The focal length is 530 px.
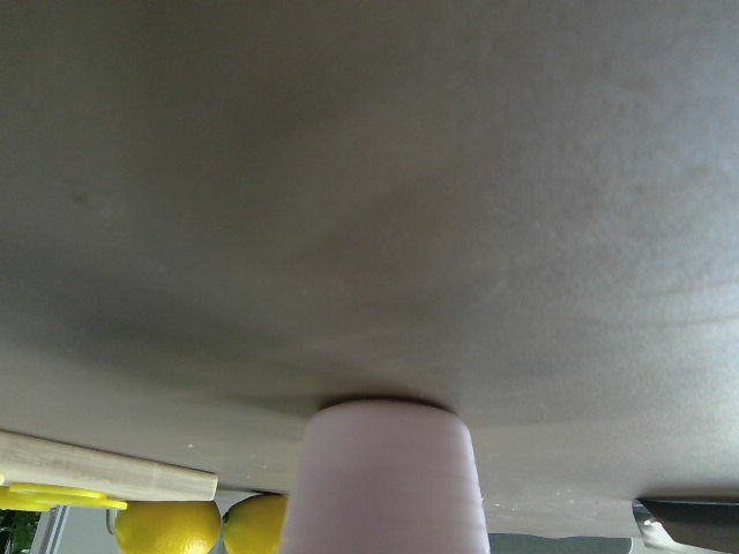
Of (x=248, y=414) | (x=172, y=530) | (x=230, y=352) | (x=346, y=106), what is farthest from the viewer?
(x=172, y=530)

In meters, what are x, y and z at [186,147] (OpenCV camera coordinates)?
(-0.024, -0.017, 0.070)

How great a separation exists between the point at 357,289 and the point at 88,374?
0.111 m

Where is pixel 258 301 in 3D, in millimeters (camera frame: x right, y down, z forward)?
(-23, 6, 111)

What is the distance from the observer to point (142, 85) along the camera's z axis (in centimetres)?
6.1

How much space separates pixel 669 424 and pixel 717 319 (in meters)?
0.088

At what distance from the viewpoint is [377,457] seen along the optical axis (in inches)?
6.11

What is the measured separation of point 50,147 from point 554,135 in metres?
0.065

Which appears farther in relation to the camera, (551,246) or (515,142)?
(551,246)

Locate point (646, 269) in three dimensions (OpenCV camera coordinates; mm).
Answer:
(46, -1, 90)

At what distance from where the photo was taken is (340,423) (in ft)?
0.545

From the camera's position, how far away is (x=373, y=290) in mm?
103

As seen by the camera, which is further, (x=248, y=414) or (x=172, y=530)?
(x=172, y=530)

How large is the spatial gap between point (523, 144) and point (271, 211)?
0.038 m

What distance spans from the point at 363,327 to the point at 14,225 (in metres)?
0.069

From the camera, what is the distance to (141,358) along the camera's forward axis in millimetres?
149

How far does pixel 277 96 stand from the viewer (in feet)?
0.200

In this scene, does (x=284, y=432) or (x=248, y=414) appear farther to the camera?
(x=284, y=432)

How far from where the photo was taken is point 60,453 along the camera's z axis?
28.6 cm

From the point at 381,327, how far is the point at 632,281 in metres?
0.051

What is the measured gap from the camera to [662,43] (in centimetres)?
5.2

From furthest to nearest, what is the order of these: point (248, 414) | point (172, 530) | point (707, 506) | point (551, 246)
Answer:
1. point (172, 530)
2. point (707, 506)
3. point (248, 414)
4. point (551, 246)

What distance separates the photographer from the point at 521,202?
0.076 m
